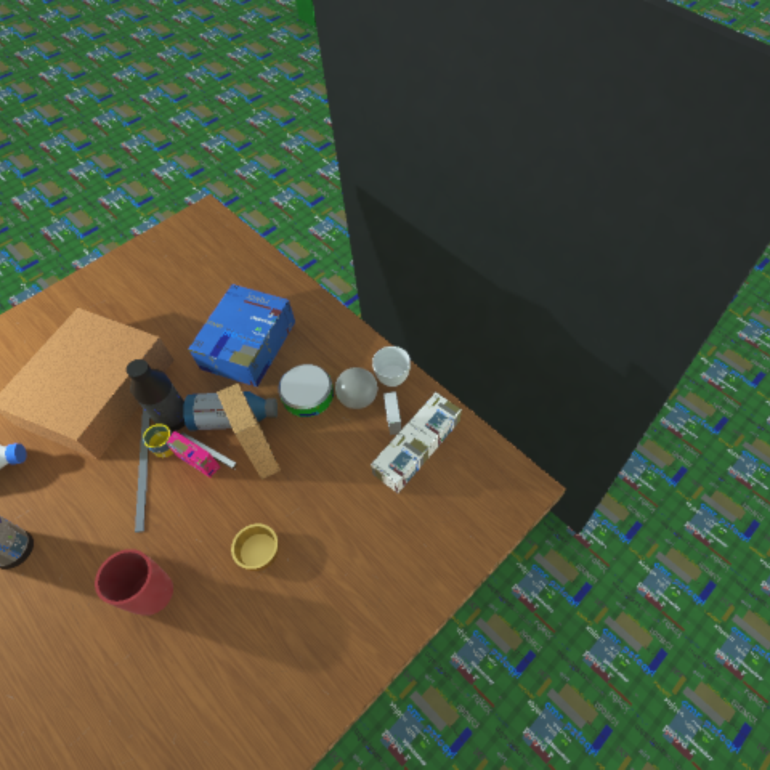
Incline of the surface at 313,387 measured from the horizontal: 0°
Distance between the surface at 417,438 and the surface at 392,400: 77mm
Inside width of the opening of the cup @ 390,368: 59mm
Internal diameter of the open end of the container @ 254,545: 56mm
